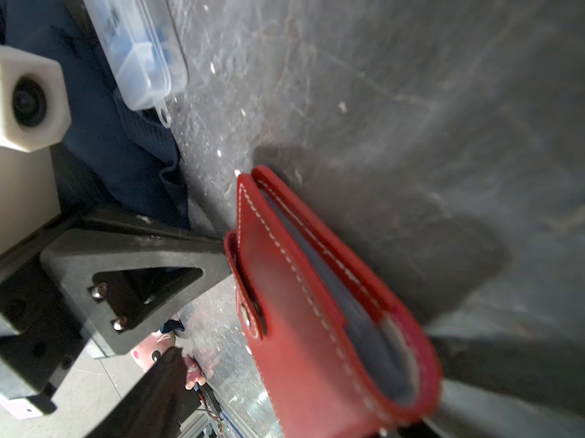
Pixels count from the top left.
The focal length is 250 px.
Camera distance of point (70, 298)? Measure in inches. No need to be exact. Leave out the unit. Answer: 4
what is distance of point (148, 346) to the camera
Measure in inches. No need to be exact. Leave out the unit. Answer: 18
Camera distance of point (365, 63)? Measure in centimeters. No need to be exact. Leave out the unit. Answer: 5
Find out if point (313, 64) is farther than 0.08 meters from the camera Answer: Nope.
